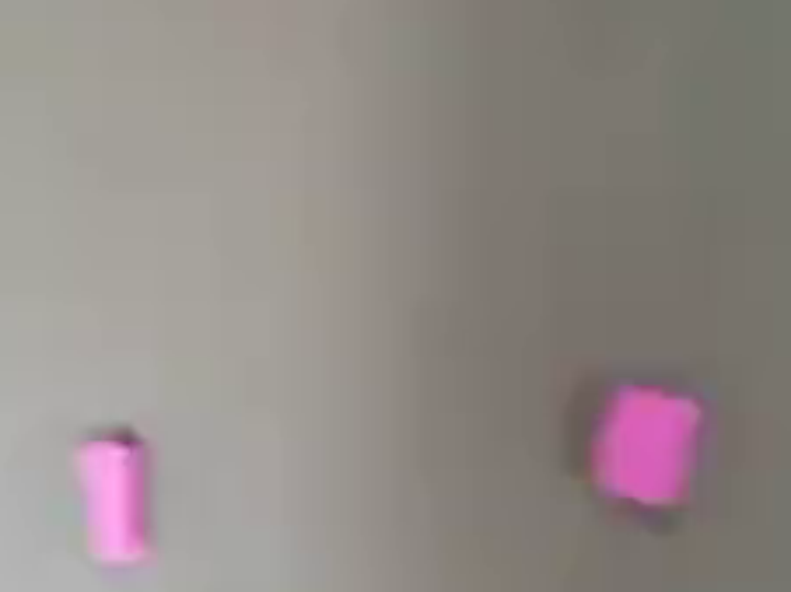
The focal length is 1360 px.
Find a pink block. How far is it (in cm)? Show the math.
Position in the image: (645, 436)
Opposite edges: (634, 503), (657, 390)
Size in pixels = √((657 − 634)² + (503 − 390)²) = 115 px
True size ≈ 3.5 cm
Depth = focal length × true size ÷ size in pixels = 1360 × 3.5 ÷ 115 = 41.4 cm
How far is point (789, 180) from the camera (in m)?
0.406
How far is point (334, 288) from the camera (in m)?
0.420
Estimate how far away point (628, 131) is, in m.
0.407
